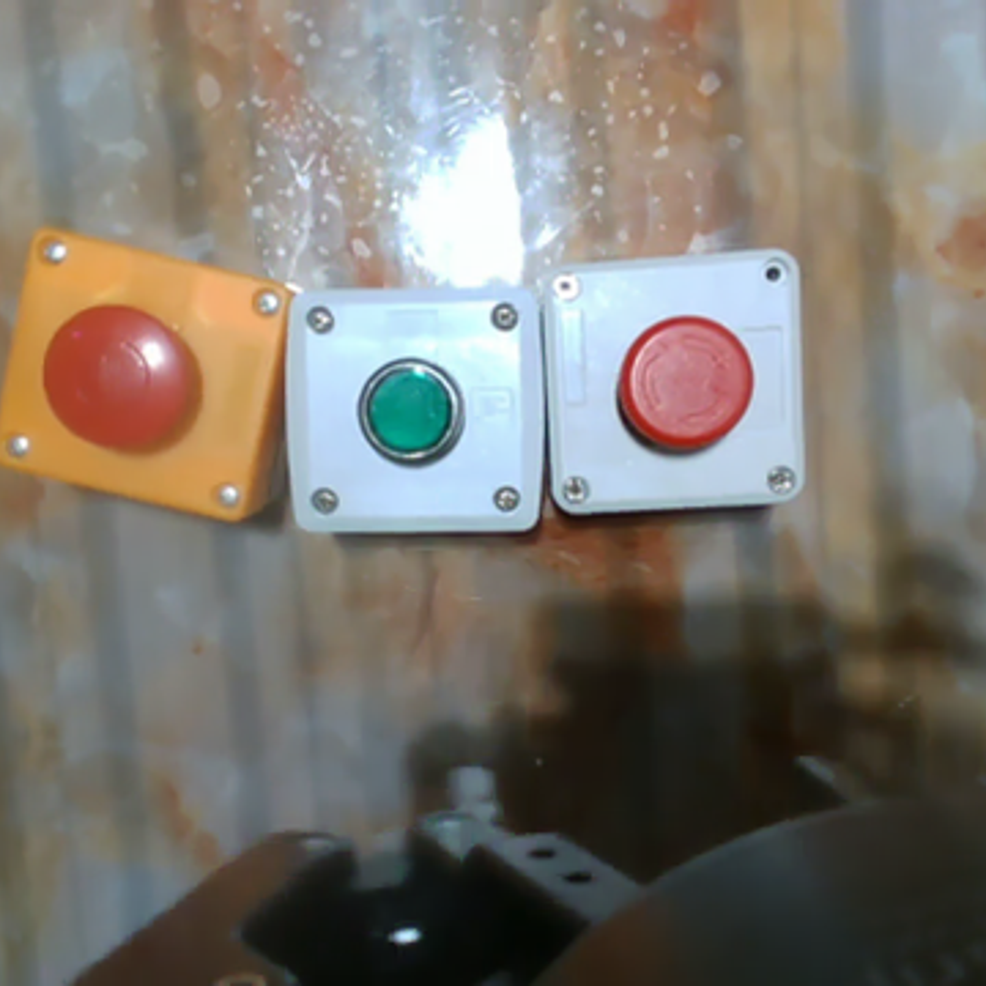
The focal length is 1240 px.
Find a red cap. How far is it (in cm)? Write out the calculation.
Position in the image: (686, 382)
Opposite edges: (637, 432), (732, 337)
Size in pixels = sqrt((732 - 637)^2 + (432 - 337)^2) = 134 px
True size ≈ 3.5 cm
Depth = focal length * true size / size in pixels = 1240 * 3.5 / 134 = 32.4 cm
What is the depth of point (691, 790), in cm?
43.6
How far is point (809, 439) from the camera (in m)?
0.42
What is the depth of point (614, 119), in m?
0.41
